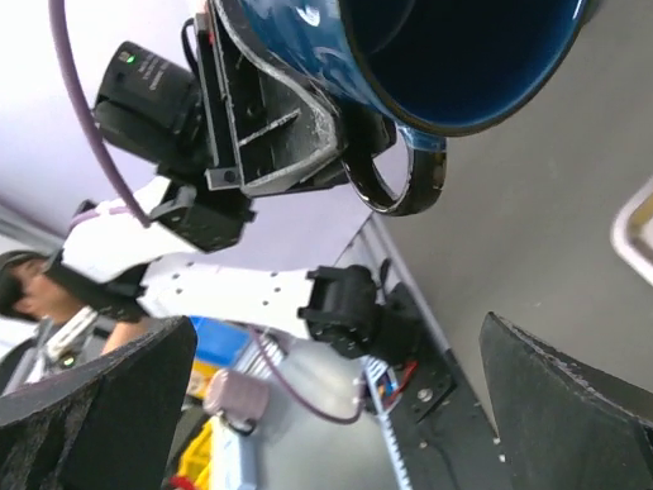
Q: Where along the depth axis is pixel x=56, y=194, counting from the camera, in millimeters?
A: Looks like 764 millimeters.
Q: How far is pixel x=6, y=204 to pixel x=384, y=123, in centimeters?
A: ~76.8 centimeters
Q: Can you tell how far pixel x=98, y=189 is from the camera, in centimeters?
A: Maybe 76.7 centimeters.
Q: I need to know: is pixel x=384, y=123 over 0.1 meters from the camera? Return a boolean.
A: True
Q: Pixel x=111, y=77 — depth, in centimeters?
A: Approximately 30.0 centimeters.
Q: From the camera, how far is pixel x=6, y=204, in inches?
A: It's 30.1 inches away.
